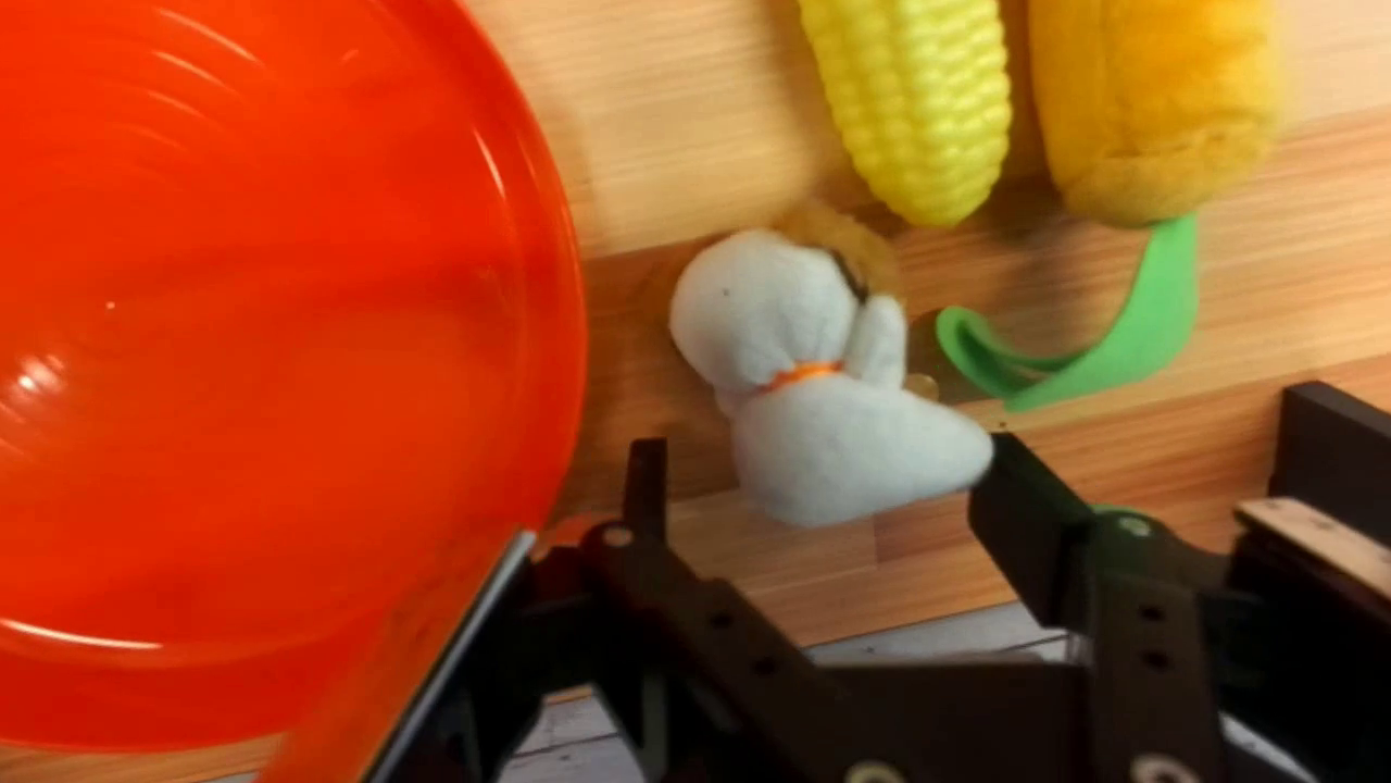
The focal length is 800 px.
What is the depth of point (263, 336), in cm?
16.6
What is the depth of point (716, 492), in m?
0.192
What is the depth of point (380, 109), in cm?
15.3
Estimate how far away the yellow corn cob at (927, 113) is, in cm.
14.2
